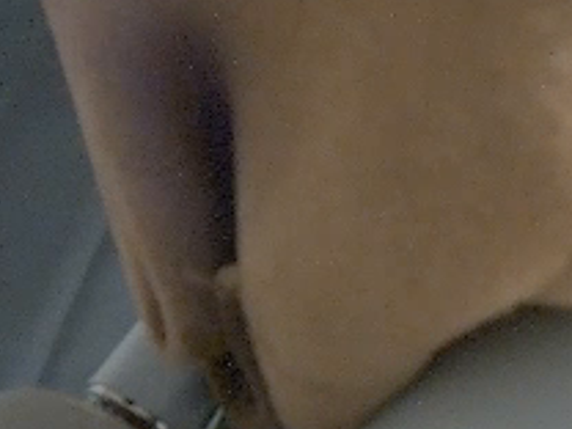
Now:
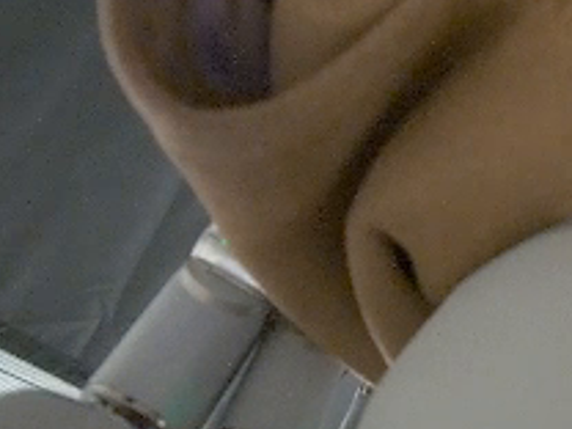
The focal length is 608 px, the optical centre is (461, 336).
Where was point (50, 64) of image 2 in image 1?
out of view
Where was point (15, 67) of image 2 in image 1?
out of view
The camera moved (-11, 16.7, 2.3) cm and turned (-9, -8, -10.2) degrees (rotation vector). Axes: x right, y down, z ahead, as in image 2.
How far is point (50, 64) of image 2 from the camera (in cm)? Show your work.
Same point in image 1: out of view, so can't triangulate
Depth ≈ 62.8 cm
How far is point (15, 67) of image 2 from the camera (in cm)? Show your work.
Same point in image 1: out of view, so can't triangulate
Depth ≈ 62.5 cm
